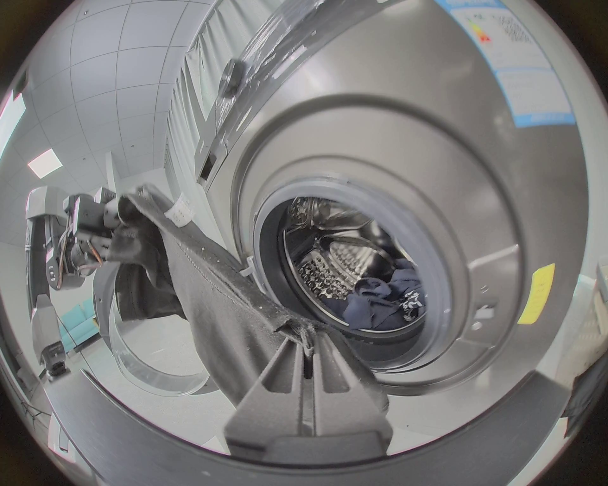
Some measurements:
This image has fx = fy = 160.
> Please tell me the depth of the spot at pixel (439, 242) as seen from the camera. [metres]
It's 0.111 m away.
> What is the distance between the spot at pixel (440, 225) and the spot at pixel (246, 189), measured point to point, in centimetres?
They're about 26.8 cm apart.
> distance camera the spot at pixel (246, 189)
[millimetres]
Roughly 261 mm.
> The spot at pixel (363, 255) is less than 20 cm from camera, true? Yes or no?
no
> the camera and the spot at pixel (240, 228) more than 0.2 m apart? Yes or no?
yes
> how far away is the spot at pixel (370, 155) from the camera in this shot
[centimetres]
12.2 cm.
